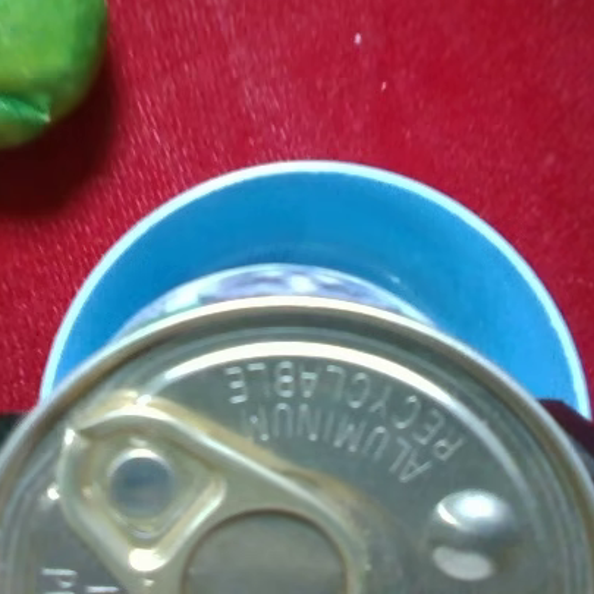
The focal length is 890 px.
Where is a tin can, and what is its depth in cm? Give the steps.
Pixel: (279, 431)
Edge pixels: (18, 429), (559, 429)
Apparent span = 559 - 18 = 541 px
Physical span: about 5.3 cm
Depth = focal length * physical span / apparent span = 890 * 5.3 / 541 = 8.7 cm
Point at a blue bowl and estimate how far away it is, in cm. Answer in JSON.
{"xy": [360, 220], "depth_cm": 21.3}
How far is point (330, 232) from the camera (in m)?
0.221
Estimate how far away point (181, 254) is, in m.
0.207
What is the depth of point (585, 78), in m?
0.246
